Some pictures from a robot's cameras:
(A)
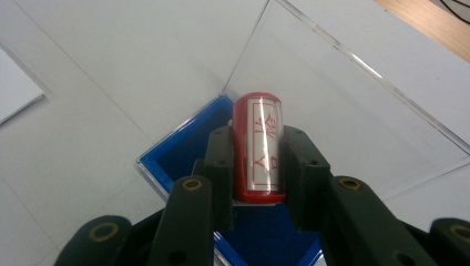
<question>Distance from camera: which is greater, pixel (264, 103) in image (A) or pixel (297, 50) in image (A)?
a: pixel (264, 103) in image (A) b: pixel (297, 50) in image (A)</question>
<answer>b</answer>
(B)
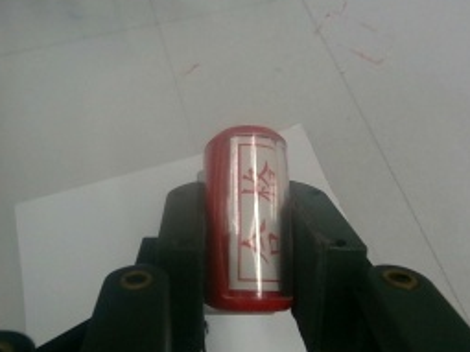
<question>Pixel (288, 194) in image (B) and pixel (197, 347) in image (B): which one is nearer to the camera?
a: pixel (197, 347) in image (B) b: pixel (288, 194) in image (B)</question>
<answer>a</answer>
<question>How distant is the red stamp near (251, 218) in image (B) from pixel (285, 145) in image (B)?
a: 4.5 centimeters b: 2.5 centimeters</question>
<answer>b</answer>
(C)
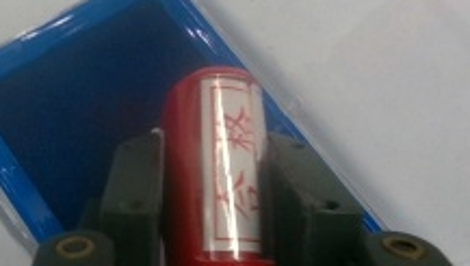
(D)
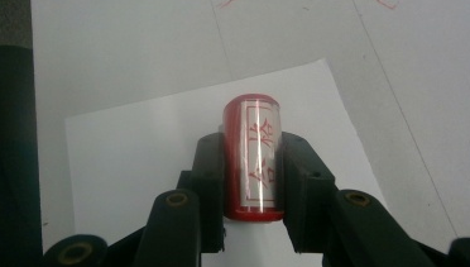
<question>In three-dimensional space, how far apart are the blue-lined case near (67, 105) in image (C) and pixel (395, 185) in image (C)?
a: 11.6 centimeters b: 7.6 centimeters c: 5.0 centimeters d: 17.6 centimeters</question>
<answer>a</answer>
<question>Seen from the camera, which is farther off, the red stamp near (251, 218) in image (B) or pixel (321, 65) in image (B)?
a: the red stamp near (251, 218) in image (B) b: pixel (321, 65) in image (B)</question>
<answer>b</answer>
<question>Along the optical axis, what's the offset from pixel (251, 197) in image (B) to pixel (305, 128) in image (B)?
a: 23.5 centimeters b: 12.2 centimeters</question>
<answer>b</answer>
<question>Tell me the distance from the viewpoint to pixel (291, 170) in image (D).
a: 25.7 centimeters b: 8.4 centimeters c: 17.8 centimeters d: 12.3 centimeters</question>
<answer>b</answer>
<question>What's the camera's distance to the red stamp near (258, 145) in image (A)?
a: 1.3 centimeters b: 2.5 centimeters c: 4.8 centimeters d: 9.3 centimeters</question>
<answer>d</answer>
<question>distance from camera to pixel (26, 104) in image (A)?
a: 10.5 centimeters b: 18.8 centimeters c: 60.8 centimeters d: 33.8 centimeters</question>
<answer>b</answer>
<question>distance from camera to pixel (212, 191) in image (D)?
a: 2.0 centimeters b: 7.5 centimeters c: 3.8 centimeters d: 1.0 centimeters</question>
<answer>b</answer>
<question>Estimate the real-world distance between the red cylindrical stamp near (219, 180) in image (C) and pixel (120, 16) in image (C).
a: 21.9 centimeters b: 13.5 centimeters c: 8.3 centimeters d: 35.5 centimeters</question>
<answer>c</answer>
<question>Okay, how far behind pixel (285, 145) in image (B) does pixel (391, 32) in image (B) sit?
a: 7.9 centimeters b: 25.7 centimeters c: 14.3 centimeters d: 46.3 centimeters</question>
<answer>c</answer>
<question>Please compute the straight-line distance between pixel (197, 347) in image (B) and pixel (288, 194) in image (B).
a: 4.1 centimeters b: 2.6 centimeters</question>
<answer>a</answer>
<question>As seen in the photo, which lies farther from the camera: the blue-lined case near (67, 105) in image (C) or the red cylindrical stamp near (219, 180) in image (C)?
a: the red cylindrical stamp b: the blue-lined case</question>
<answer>b</answer>
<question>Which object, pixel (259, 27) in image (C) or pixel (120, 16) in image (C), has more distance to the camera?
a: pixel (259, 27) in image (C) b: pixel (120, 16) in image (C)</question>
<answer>a</answer>
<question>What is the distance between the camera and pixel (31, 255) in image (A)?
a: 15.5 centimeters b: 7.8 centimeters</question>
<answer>a</answer>
